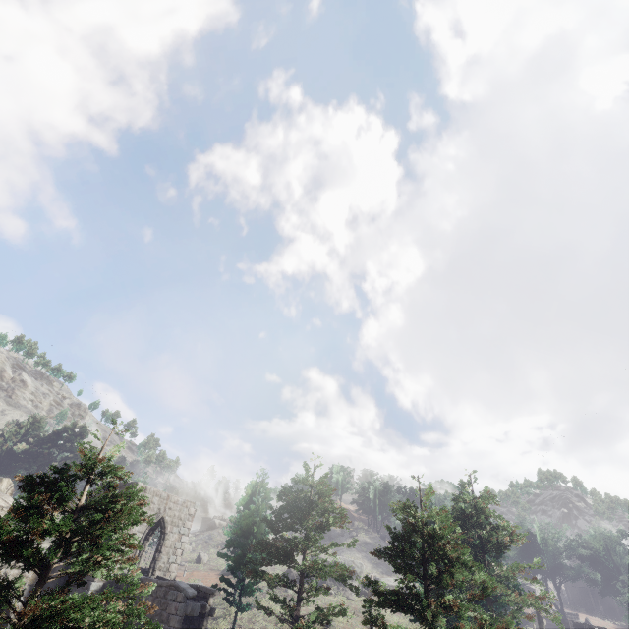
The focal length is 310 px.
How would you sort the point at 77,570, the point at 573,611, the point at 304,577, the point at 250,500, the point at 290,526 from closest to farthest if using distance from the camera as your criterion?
the point at 77,570 → the point at 304,577 → the point at 290,526 → the point at 250,500 → the point at 573,611

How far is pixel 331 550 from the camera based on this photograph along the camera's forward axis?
6188 centimetres

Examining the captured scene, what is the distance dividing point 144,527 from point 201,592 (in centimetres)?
542

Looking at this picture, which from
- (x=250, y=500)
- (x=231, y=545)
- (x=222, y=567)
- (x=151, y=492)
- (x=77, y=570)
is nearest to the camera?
(x=77, y=570)

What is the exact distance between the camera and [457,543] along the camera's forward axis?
12.6 metres

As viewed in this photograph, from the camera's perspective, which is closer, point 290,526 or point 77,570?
point 77,570

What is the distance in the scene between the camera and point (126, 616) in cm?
870

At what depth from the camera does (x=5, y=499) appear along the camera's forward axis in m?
6.30

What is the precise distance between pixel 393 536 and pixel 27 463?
54.7 m

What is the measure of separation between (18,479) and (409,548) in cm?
1300

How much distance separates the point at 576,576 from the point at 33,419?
277 ft

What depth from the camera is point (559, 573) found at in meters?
47.9

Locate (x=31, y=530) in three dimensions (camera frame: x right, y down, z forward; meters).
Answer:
(-6.92, 5.28, 7.70)

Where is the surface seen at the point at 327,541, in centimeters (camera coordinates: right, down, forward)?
(297, 5065, 7031)

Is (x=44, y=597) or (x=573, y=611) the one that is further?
(x=573, y=611)

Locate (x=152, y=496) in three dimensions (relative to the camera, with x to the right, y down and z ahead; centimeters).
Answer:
(-1103, 1244, 2145)

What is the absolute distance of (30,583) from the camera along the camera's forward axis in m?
17.0

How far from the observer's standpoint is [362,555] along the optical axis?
5909 cm

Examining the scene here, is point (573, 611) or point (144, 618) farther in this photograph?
point (573, 611)

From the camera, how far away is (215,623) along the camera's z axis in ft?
84.8

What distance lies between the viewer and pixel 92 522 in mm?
8844

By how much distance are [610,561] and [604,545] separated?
1.99 meters

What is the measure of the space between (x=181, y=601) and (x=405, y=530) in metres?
12.0
